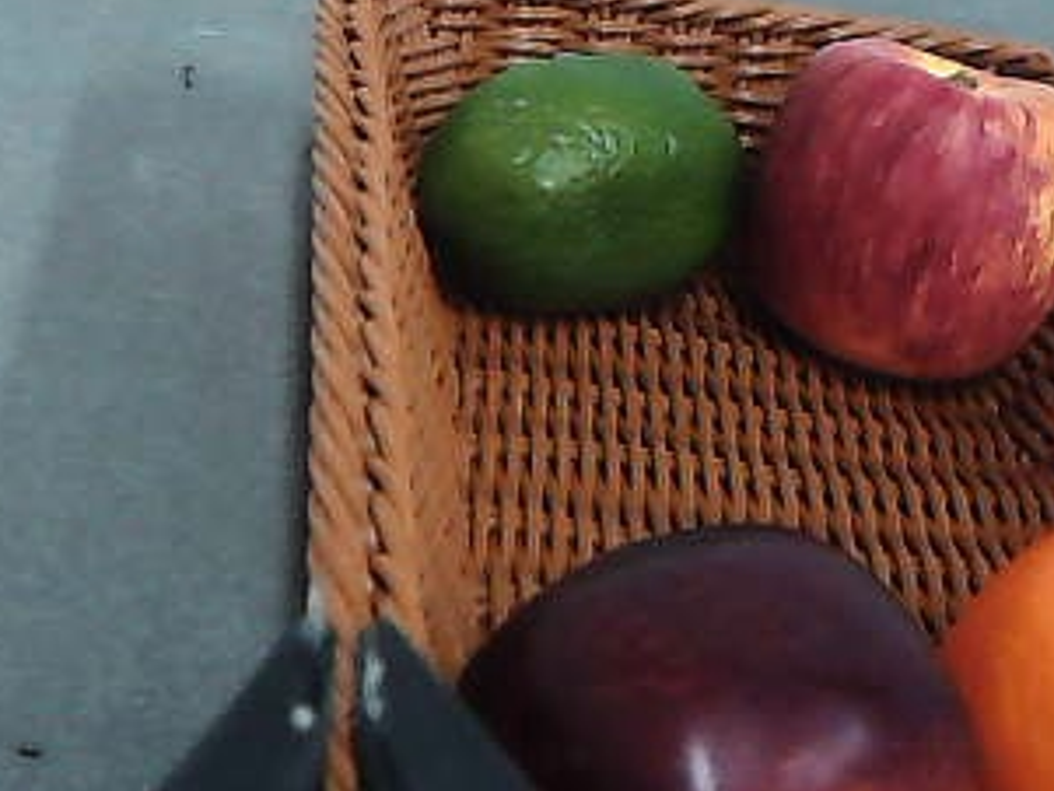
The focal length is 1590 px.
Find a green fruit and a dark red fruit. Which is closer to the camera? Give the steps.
Green fruit: at (583, 176), depth ≈ 33.3 cm
Dark red fruit: at (733, 740), depth ≈ 19.1 cm
Comparison: 19.1 < 33.3
Answer: dark red fruit
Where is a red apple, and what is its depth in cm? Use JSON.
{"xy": [926, 208], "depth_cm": 32.7}
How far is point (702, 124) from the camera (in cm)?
35.1
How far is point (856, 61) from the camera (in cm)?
34.8
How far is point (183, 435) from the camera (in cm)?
32.8
